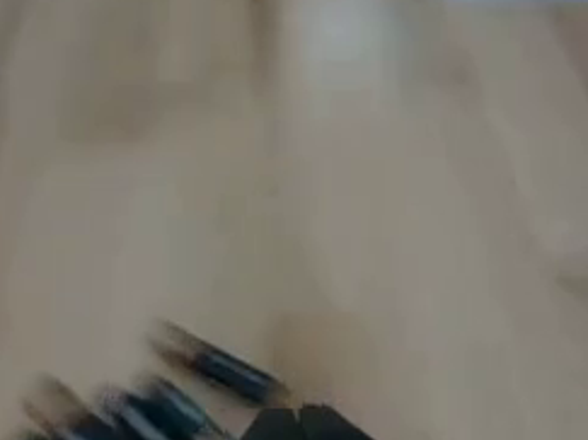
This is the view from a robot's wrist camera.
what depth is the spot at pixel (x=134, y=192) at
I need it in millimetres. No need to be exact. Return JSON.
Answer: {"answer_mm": 308}
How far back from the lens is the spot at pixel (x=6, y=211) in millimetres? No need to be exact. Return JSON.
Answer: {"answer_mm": 302}
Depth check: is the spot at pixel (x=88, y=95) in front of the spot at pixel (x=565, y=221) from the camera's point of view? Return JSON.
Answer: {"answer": false}
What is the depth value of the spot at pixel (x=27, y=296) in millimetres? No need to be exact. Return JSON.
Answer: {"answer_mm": 266}
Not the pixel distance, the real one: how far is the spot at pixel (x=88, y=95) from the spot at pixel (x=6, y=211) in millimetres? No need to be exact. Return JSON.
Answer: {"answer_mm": 83}
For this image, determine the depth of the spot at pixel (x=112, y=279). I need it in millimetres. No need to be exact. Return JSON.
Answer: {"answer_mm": 271}
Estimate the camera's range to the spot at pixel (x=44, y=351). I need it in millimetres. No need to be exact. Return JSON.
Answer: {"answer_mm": 247}
